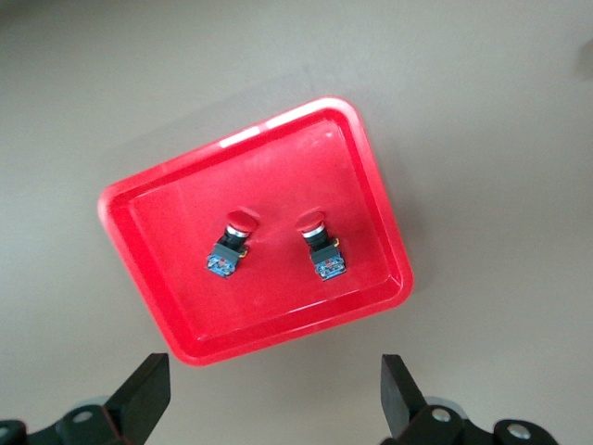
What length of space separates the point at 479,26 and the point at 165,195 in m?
0.408

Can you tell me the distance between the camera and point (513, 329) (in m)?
0.466

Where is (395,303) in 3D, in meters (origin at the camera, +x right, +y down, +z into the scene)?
(0.117, 0.094, 0.437)

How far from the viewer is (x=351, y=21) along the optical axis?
0.388 m

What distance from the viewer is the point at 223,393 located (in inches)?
20.49

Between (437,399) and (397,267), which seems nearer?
(397,267)

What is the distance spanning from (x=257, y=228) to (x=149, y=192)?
0.469ft

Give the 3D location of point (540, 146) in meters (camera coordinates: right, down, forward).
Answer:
(0.276, -0.091, 0.407)

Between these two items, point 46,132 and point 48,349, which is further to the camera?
point 48,349

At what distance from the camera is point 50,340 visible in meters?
0.517

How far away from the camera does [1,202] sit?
0.468 metres

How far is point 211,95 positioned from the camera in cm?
41.7

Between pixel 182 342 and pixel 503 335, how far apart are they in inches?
16.81

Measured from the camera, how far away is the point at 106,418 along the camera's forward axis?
0.338ft

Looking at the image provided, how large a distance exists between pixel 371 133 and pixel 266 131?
0.121 meters

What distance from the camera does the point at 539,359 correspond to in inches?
18.65

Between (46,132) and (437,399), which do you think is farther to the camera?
(437,399)

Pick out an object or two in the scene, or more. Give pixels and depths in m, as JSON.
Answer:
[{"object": "red tray", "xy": [279, 177], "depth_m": 0.436}]
